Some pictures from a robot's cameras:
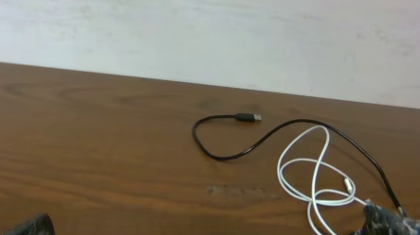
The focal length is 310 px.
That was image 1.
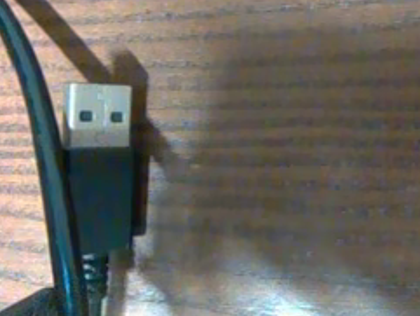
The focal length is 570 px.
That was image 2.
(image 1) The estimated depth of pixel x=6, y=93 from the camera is 48 centimetres.
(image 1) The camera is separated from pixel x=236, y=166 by 40 centimetres.
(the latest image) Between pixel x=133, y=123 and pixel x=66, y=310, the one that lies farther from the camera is pixel x=133, y=123.
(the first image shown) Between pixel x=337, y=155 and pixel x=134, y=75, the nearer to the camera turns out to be pixel x=337, y=155.
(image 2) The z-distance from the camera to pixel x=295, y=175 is 11 centimetres.
